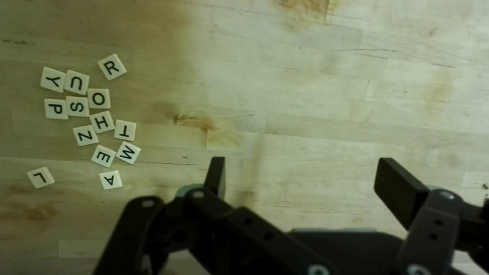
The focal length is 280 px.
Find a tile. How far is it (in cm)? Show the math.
Position in the image: (112, 68)
Opposite edges: (103, 72), (121, 61)
Size in pixels = √((121 - 103)² + (72 - 61)²) = 21 px
True size ≈ 1.9 cm
Depth = focal length · true size / size in pixels = 280 · 1.9 / 21 = 25.3 cm
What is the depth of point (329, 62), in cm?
28.5
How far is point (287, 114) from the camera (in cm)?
29.6
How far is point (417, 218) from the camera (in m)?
0.093
